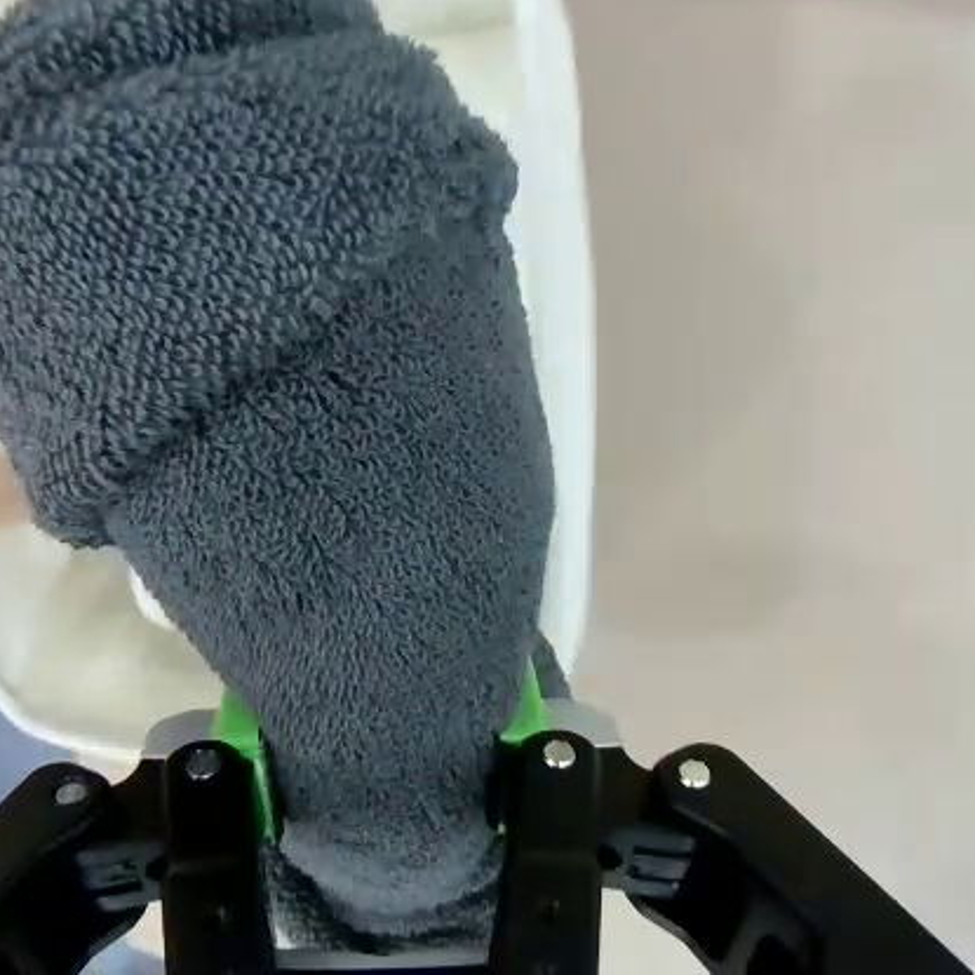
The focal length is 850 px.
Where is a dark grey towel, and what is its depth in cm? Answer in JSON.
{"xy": [212, 200], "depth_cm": 8.8}
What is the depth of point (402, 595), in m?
0.11
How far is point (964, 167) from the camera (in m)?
0.29
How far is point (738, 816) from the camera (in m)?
0.09
